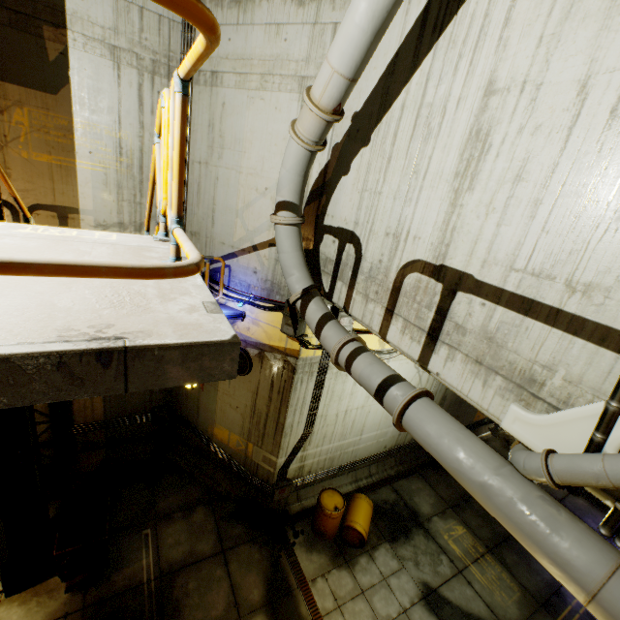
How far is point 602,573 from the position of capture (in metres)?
2.27

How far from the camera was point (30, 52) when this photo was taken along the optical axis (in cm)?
593

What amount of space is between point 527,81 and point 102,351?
14.1 feet

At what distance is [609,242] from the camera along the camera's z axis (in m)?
2.60

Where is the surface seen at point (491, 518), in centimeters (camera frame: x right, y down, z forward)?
(627, 720, 1070)

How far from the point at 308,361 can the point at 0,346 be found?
22.5ft

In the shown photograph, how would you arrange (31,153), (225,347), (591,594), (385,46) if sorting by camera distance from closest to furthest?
(225,347) → (591,594) → (385,46) → (31,153)

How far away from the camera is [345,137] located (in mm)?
5688

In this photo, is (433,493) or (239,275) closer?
(239,275)

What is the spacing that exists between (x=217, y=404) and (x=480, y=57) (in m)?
9.42

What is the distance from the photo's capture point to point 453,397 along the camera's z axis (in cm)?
1234

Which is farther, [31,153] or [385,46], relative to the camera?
[31,153]

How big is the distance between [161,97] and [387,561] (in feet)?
37.3

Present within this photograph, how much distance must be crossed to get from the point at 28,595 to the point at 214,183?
394 inches

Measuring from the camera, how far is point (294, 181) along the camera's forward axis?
5176mm

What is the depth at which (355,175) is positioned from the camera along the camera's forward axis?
5.46 metres

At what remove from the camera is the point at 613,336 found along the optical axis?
2.58 metres

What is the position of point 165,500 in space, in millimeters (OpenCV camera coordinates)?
(-4278, 5623, 9156)

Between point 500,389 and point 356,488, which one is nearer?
point 500,389

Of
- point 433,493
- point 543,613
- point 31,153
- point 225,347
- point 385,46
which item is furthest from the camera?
point 433,493

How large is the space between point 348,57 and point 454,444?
462 cm

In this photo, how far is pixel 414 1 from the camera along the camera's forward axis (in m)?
4.30

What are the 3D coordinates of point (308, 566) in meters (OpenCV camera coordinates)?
(-0.04, 6.83, 8.27)
